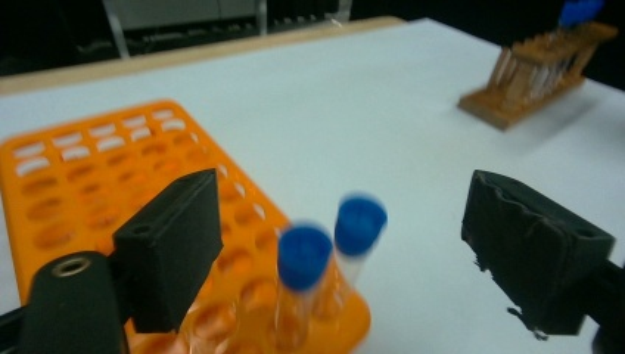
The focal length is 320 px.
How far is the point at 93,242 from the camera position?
16.5cm

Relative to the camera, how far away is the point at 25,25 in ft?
4.408

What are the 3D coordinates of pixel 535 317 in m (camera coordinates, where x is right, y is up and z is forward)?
(0.049, -0.031, 0.069)

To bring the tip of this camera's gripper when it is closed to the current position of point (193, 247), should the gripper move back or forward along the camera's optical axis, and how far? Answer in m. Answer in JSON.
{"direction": "back", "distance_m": 0.034}

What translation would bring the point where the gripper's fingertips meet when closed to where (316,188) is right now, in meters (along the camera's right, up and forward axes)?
(-0.007, -0.001, 0.166)

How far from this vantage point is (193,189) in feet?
0.270

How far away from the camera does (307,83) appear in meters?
0.427

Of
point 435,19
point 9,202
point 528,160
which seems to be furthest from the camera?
point 435,19

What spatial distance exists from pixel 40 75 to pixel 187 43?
179.7cm

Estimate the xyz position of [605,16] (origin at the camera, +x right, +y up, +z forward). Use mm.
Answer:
(726, 399, 793)

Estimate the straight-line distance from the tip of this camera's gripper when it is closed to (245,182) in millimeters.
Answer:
111

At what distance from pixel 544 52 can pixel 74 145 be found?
1.471 feet

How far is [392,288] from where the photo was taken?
215mm

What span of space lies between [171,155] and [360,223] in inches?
6.60

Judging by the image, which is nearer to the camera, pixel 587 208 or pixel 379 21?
pixel 587 208

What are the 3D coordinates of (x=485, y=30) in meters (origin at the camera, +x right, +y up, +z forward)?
(0.578, 0.494, 1.063)

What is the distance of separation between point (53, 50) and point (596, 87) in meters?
1.864

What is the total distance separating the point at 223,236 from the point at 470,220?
0.130 m

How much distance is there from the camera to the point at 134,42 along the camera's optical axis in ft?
6.312

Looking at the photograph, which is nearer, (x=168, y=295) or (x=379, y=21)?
(x=168, y=295)

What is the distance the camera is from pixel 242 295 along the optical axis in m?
0.153

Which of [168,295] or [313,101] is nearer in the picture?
[168,295]

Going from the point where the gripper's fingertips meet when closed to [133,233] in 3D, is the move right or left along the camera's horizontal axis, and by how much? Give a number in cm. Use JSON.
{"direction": "left", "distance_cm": 4.6}

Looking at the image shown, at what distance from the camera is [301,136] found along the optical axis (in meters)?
0.335

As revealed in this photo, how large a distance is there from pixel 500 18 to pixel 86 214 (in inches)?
48.23

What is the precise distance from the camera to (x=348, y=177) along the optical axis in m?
0.294

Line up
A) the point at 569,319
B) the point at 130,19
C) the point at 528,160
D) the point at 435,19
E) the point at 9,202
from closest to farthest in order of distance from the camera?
the point at 569,319
the point at 9,202
the point at 528,160
the point at 435,19
the point at 130,19
